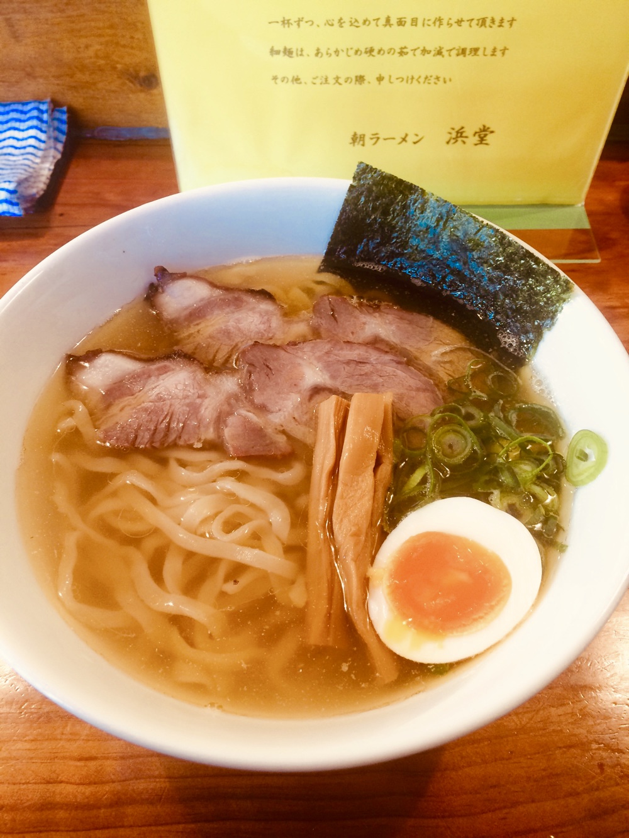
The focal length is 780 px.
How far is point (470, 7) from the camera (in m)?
0.24
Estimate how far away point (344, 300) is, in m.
0.29
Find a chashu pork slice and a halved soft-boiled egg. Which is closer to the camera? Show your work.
Chashu pork slice: at (168, 404), depth ≈ 26.2 cm
Halved soft-boiled egg: at (452, 580), depth ≈ 21.9 cm
Comparison: 21.9 < 26.2
Closer: halved soft-boiled egg
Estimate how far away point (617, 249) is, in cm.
31.5
